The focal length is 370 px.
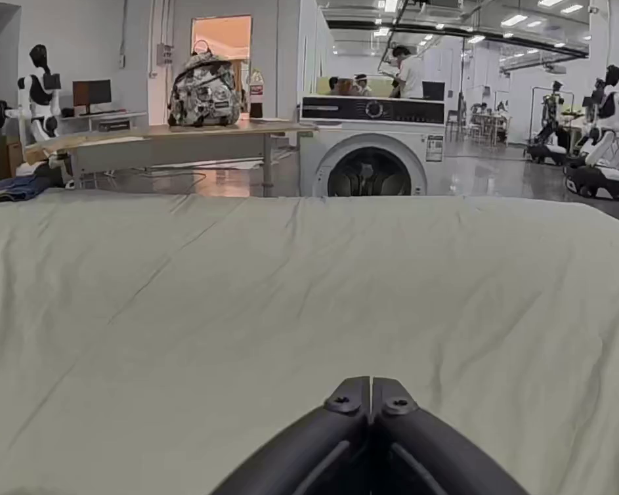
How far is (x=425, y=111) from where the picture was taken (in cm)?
135.4

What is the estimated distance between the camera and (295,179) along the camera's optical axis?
154.2 centimetres

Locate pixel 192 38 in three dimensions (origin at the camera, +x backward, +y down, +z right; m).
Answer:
(-5.862, -3.660, -2.240)

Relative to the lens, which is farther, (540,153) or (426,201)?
(540,153)

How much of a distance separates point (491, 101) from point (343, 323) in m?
7.868

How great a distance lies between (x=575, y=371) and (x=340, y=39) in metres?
8.633

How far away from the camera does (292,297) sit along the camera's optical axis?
0.495m

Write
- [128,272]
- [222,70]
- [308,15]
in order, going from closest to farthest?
[128,272], [222,70], [308,15]

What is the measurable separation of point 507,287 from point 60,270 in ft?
2.315

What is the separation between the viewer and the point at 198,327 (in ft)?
1.414

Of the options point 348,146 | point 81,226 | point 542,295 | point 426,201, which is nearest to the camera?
point 542,295

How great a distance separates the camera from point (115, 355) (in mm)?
376

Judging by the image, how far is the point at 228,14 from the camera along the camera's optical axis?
565.3 centimetres

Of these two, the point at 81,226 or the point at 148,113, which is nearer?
the point at 81,226

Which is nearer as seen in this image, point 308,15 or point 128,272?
point 128,272

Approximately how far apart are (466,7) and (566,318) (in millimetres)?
8878

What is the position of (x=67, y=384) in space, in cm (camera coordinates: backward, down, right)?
(-32.6, 14.3, -25.5)

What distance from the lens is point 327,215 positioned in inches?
32.30

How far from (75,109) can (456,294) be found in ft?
19.688

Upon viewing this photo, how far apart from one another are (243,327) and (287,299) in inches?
3.05

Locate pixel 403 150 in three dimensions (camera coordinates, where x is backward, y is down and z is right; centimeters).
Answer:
(-141.9, -38.9, 37.0)

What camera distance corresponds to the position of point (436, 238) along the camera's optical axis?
0.672m

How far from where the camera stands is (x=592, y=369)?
0.990ft
